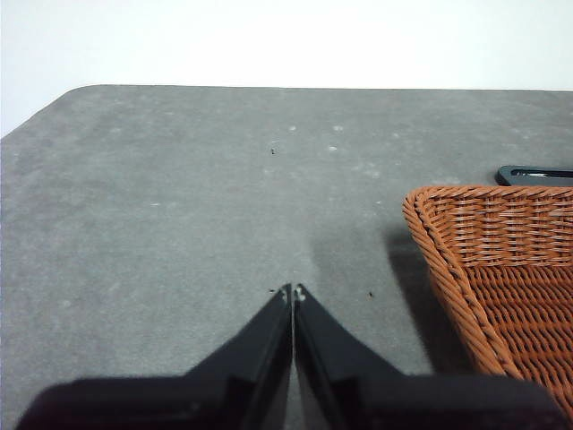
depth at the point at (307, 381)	9.9 cm.
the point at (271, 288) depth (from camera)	30.3 cm.
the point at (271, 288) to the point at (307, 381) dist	20.5 cm.
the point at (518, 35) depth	71.0 cm.
